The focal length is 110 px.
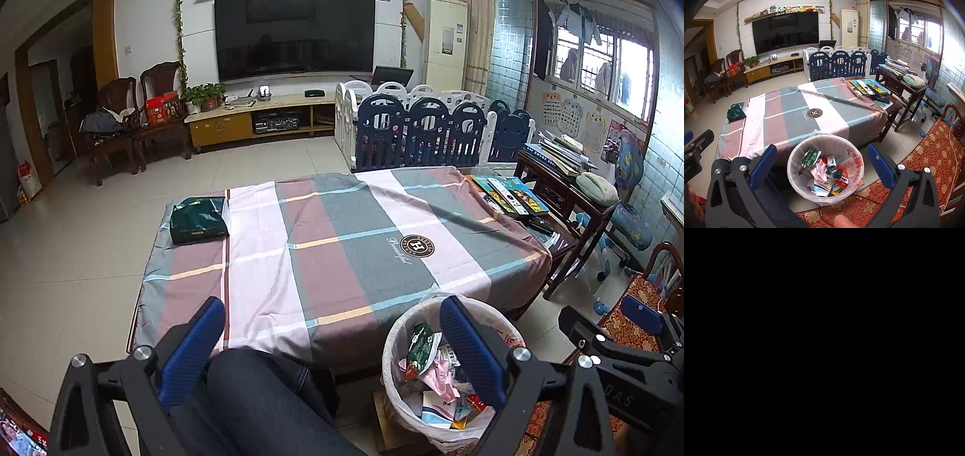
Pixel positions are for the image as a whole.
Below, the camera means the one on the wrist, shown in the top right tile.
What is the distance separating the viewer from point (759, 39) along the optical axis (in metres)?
1.822

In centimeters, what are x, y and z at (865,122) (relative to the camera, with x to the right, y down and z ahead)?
(21.8, 4.5, 52.6)

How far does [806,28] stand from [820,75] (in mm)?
1541

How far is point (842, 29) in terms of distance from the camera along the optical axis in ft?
6.692

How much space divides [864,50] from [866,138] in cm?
264.8

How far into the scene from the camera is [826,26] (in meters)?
2.182

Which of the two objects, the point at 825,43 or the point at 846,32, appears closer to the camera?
the point at 846,32

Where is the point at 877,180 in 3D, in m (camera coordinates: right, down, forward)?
(0.245, 0.301, 0.374)

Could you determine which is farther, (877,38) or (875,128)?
(877,38)

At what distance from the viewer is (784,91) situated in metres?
0.774

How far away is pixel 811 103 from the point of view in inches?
25.43

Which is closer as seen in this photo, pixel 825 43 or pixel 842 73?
pixel 842 73

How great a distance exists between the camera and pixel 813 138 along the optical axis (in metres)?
0.447

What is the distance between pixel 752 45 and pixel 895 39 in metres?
4.248

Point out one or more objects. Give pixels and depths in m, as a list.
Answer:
- table [782, 112]: 0.594 m
- lined trash bin [796, 177]: 0.350 m

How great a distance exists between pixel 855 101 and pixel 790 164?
0.492 m

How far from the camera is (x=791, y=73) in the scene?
2404 mm

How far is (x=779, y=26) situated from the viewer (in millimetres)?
1789
